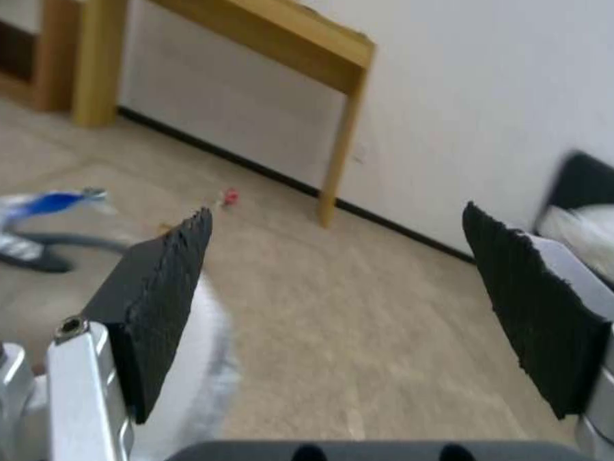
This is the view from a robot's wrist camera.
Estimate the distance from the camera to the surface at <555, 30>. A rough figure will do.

Approx. 2.1 m.

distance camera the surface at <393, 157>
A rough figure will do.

Approx. 2.3 m.

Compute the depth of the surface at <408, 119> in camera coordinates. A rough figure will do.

Approx. 2.2 m.

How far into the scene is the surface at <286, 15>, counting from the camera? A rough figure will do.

Approx. 1.7 m.

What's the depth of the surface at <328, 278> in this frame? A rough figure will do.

Approx. 1.4 m.

